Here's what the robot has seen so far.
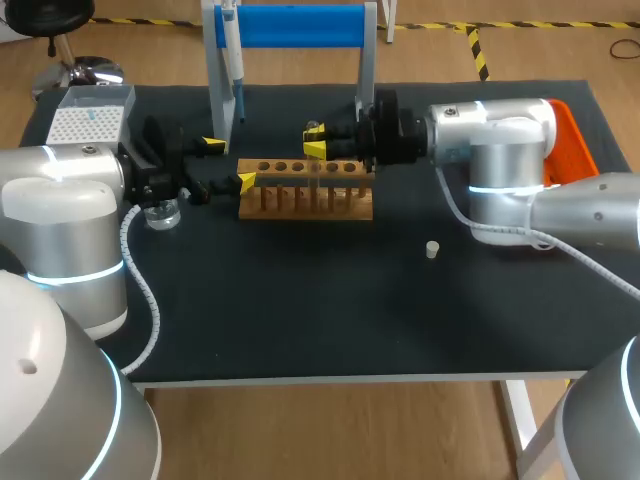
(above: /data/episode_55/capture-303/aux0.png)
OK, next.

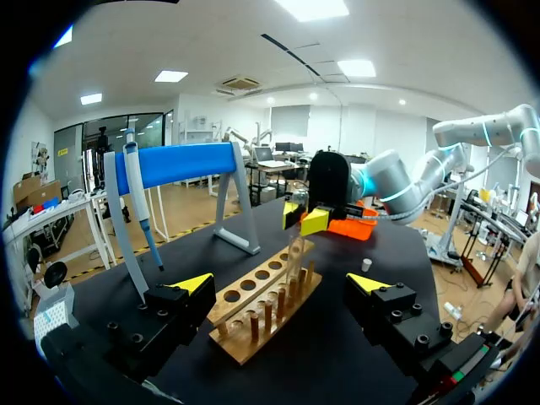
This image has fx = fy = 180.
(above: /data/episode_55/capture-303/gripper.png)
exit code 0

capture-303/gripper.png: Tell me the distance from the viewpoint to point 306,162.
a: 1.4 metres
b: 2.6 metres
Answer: b
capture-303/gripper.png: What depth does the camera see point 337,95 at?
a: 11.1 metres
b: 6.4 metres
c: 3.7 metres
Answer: c
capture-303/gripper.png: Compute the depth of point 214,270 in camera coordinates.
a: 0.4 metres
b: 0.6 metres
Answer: a
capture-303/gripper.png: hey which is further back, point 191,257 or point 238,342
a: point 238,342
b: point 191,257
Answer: b
